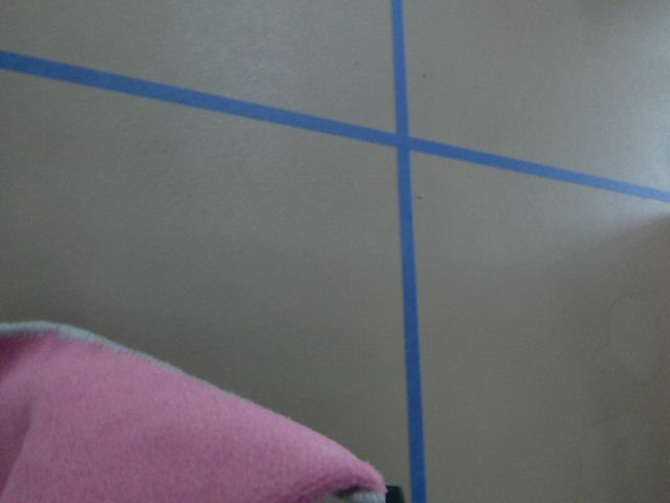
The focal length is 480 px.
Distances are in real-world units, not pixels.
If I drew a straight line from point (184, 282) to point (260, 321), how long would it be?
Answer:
approx. 4.4 cm
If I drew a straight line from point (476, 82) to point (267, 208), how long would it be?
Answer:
approx. 20.5 cm
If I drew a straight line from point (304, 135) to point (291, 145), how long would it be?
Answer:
approx. 1.1 cm
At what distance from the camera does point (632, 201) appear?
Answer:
approx. 41.4 cm
